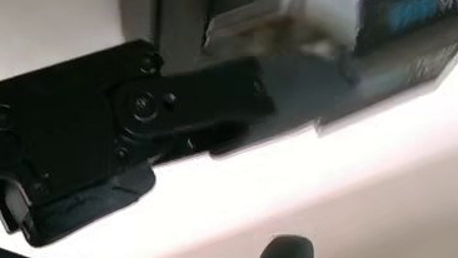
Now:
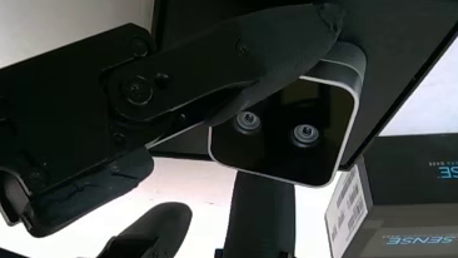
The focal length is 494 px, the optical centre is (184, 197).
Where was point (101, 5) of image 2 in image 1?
out of view
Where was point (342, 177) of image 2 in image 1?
hidden
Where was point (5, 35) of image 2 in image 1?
out of view
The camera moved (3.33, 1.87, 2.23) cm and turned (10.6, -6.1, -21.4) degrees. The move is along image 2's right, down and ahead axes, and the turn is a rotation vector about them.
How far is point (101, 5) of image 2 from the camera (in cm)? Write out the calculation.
In image 1: out of view, so can't triangulate
Depth by eye ≈ 17.6 cm
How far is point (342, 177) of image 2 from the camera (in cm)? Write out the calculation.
In image 1: hidden, so can't triangulate
Depth by eye ≈ 27.6 cm
